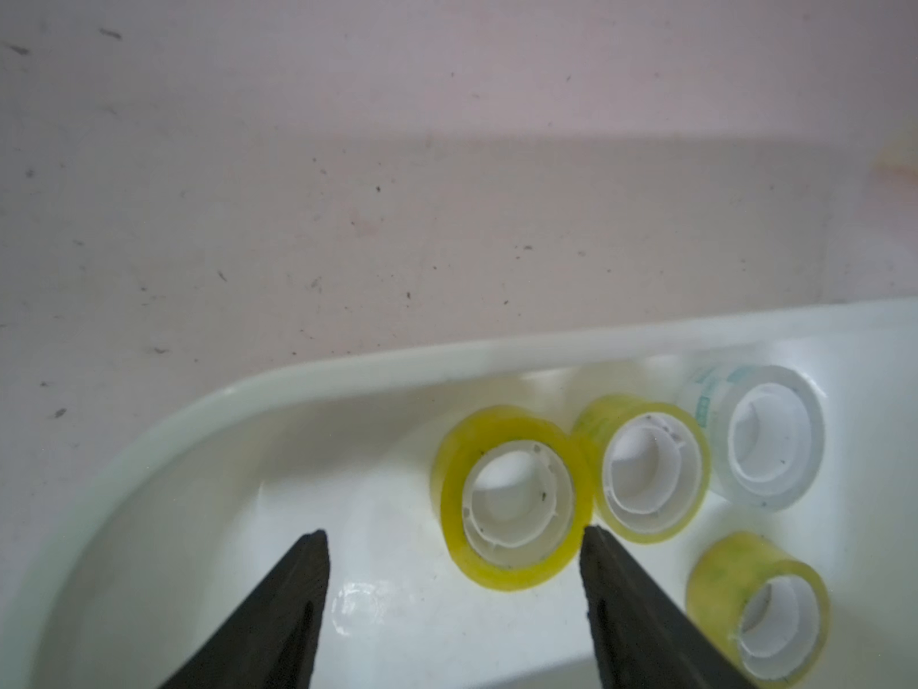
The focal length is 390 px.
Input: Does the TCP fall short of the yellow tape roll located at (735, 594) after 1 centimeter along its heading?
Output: yes
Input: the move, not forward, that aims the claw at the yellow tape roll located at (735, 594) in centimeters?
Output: right 9.8 centimeters, then down 5.0 centimeters
